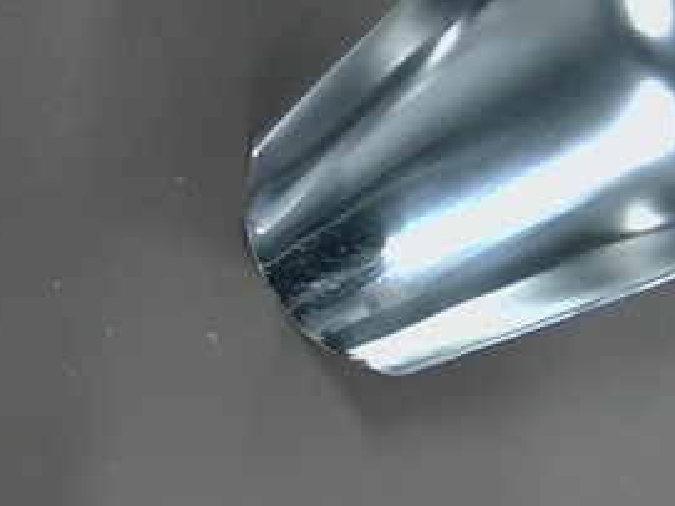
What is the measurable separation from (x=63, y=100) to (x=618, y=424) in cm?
17.1

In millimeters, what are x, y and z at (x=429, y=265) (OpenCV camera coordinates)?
(23, 3, 300)

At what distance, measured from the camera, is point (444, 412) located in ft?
1.024

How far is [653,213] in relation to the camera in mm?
300

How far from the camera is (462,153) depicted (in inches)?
11.77

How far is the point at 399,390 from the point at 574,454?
49 millimetres

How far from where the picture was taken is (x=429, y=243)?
0.299 m

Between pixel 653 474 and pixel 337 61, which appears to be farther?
pixel 653 474

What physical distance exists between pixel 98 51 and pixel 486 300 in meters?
0.121

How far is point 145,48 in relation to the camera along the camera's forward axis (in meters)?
0.307

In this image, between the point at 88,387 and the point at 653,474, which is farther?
the point at 653,474

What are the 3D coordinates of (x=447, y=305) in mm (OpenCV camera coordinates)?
(27, 13, 300)

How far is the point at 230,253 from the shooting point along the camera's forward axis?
12.08 inches

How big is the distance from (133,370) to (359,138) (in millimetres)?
84

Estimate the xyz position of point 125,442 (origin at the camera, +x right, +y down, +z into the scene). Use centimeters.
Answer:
(-5.6, 5.0, 29.9)

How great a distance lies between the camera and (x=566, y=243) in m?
0.300

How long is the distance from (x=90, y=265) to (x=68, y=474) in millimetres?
56

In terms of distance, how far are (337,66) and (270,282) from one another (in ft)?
0.191

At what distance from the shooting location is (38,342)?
0.298 meters

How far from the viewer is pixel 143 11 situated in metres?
0.308
